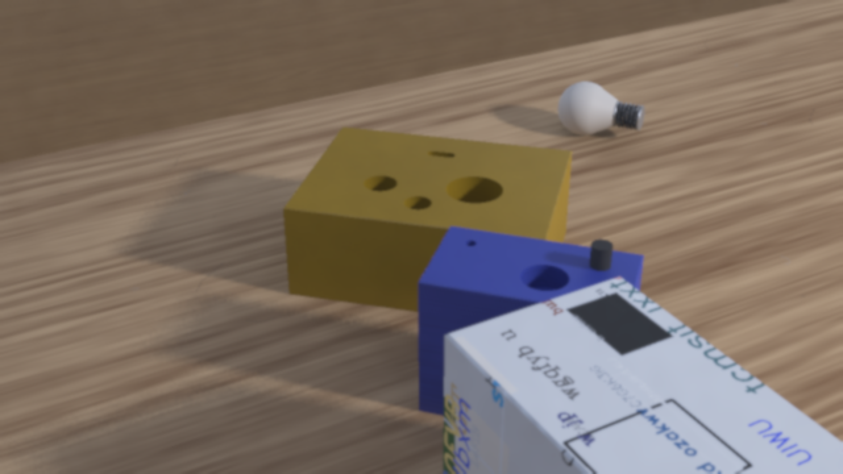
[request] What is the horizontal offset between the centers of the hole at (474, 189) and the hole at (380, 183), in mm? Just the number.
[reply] 39
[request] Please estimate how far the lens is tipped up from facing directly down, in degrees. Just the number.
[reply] 60
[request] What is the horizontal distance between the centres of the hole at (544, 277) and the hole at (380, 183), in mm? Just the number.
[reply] 111
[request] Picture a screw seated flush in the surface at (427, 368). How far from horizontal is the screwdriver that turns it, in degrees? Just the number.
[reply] 0
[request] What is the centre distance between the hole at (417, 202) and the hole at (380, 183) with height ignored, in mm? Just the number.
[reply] 23
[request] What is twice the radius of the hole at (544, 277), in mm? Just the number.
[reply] 16
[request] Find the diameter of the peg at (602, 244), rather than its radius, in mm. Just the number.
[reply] 7
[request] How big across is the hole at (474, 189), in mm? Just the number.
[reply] 24
